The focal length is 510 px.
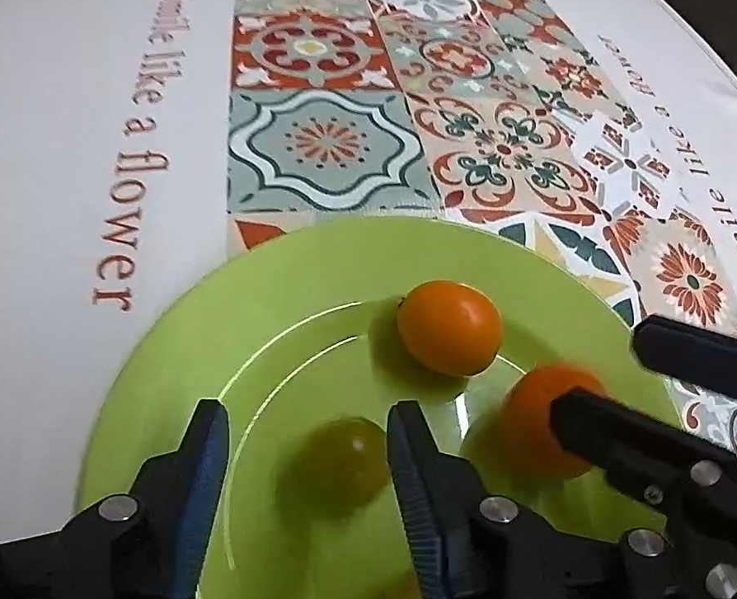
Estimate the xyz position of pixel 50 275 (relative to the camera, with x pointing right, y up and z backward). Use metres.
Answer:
(-0.131, 0.009, -0.181)

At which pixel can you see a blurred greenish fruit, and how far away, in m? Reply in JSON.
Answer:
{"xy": [341, 459], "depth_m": 0.141}

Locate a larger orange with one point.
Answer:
(540,422)

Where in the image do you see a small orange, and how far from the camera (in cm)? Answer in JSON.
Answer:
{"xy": [450, 325], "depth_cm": 16.6}

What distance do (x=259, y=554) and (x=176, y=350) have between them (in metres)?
0.071

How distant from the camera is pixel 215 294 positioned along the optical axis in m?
0.168

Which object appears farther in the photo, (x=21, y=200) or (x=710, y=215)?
(x=710, y=215)

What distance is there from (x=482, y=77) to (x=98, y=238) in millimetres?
253

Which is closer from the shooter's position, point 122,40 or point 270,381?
point 270,381

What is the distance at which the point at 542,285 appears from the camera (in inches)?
7.85

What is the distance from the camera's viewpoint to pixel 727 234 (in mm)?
283

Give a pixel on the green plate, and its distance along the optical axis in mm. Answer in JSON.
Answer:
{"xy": [180, 384], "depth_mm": 152}

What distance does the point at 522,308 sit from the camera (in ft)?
0.641

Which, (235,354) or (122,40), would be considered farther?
(122,40)

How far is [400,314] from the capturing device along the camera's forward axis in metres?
0.175

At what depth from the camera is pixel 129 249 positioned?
195 millimetres

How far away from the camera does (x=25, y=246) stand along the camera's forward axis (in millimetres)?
185

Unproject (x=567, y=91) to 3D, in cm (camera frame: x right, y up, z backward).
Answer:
(14.6, 14.5, -32.1)

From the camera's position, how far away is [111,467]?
0.132m

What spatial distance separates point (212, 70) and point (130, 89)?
0.162ft

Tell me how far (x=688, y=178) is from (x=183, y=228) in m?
0.330
